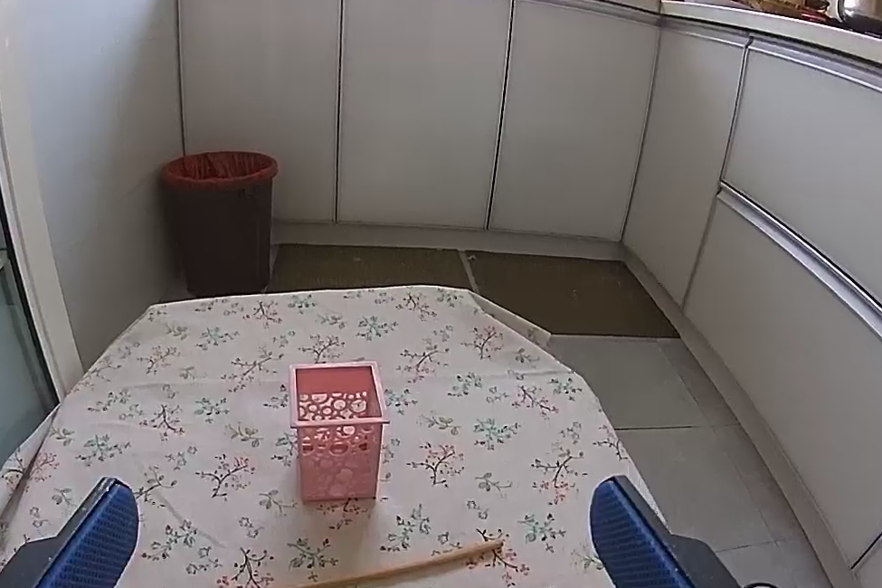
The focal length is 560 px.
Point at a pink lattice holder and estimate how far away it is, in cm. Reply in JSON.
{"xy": [339, 417], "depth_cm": 39.1}
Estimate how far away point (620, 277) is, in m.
1.421
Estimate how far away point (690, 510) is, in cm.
74.1
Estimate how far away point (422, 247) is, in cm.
149.1
